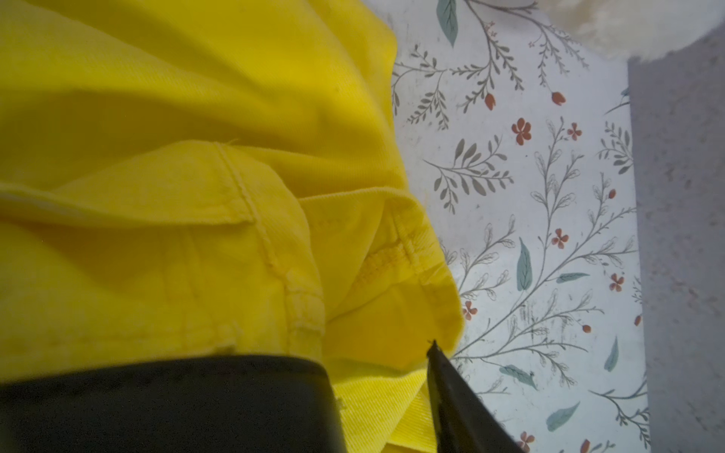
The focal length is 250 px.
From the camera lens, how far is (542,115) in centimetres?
18.7

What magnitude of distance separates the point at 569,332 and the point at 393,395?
16.0cm

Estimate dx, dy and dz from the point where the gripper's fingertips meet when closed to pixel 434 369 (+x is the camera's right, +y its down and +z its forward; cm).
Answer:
(2.5, -0.4, -1.0)

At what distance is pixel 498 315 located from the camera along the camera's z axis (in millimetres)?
181

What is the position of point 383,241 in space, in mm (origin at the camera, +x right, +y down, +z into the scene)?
(12, 9, 129)

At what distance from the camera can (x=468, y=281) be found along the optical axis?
176 millimetres

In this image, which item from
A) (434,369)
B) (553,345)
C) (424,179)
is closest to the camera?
(434,369)

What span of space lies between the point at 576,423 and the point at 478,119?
22.8 cm

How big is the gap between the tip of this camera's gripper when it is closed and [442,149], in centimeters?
13.5

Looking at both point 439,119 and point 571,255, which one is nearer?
point 439,119

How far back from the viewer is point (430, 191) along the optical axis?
0.171m

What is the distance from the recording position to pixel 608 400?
0.656 feet

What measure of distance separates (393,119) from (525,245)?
0.418 feet

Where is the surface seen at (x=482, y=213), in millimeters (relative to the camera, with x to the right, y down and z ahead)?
(86, -5, 178)

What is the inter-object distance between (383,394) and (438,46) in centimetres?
19.8

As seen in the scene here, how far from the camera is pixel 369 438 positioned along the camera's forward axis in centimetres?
12.1

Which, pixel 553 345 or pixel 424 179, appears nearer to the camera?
pixel 424 179

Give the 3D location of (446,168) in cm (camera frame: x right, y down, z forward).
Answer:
(5.9, -3.3, 17.3)

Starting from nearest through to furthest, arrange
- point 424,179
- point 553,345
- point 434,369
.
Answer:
1. point 434,369
2. point 424,179
3. point 553,345

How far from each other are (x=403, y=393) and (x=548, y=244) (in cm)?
15.0

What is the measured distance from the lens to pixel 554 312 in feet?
0.623

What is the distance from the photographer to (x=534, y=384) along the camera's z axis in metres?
0.187

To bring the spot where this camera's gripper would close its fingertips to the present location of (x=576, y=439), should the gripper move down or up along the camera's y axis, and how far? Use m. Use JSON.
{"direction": "down", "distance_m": 0.105}

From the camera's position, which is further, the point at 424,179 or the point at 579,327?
the point at 579,327

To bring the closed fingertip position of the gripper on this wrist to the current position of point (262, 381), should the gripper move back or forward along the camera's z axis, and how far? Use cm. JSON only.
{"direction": "back", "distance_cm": 4.2}

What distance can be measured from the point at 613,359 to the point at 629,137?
0.165m

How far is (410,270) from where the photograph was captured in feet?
0.438
